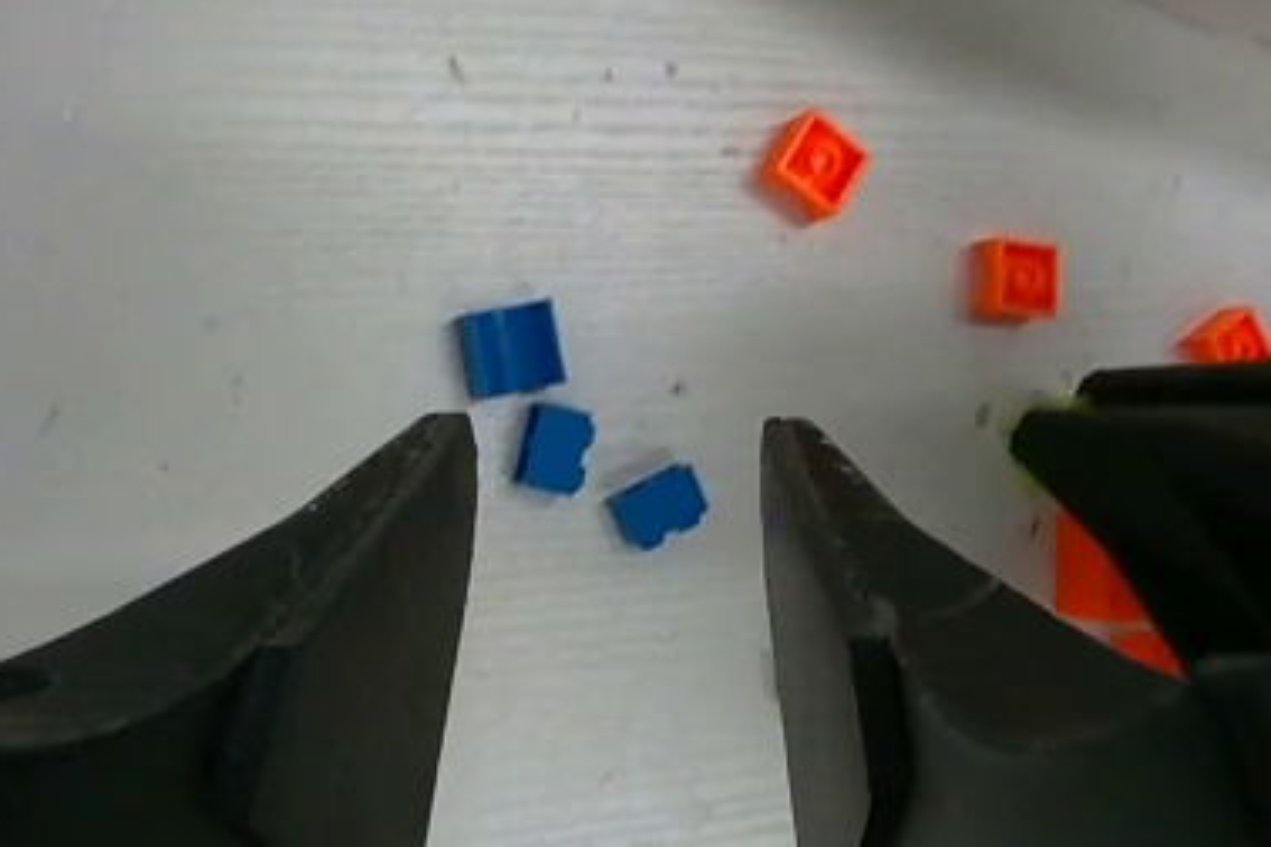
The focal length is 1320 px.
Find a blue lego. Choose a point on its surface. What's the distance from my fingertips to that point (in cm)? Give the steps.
Where the fingertips would meet: at (635, 445), depth ≈ 14.9 cm
Blue lego: at (556, 435), depth ≈ 23.6 cm
Ahead = object depth - fingertip depth = 23.6 - 14.9 = 8.7 cm
Right of the fingertips ≈ -1.8 cm
Down from the fingertips ≈ 0.8 cm
Total distance = √(ahead² + right² + down²) = √(8.7² + (-1.8)² + 0.8²) = 8.9 cm
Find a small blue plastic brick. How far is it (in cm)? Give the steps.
Position in the image: (667, 502)
Edge pixels: (618, 529), (699, 488)
Apparent size = √((699 - 618)² + (529 - 488)²) = 91 px
Physical size ≈ 1.7 cm
Distance = focal length · physical size / apparent size = 1320 · 1.7 / 91 = 24.7 cm
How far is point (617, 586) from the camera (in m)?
0.24
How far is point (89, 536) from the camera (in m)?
0.21
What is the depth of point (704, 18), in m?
0.26
